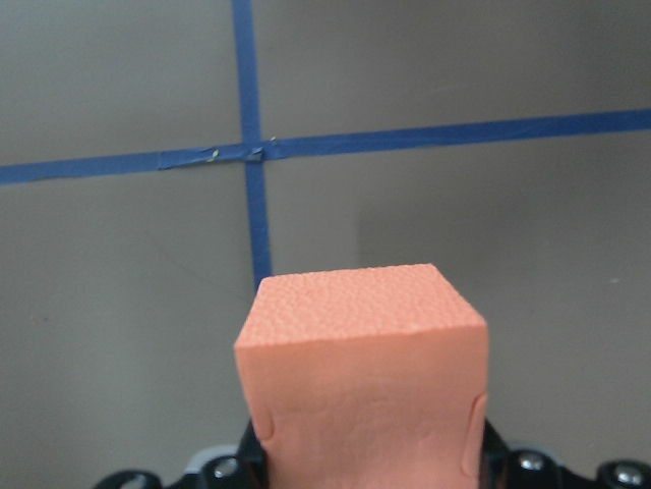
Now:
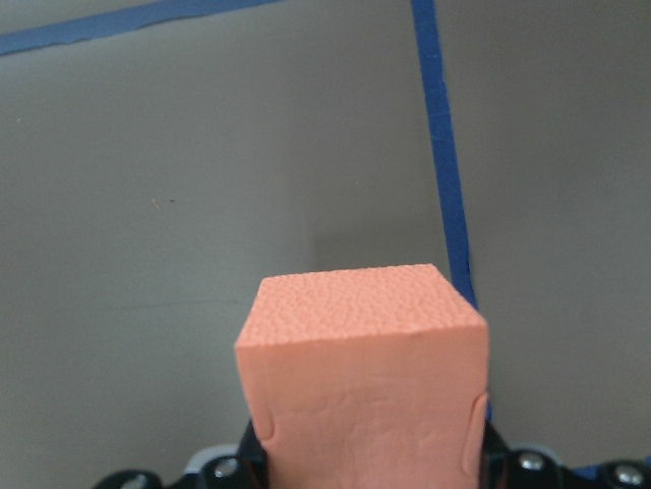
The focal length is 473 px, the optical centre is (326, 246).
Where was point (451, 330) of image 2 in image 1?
moved
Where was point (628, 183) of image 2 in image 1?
hidden
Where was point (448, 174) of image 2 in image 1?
hidden
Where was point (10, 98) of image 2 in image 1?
out of view
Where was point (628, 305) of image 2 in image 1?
hidden
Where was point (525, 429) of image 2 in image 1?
out of view
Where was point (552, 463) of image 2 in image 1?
on the gripper
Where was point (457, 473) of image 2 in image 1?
moved
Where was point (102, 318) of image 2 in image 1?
out of view
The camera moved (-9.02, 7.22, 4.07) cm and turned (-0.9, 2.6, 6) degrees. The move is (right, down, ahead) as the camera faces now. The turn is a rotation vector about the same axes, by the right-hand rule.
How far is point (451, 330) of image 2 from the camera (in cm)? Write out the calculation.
Same point in image 1: it moved, so can't triangulate
Depth by eye: about 11.7 cm
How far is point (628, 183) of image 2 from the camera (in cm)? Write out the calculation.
Same point in image 1: hidden, so can't triangulate
Depth by eye: about 20.5 cm
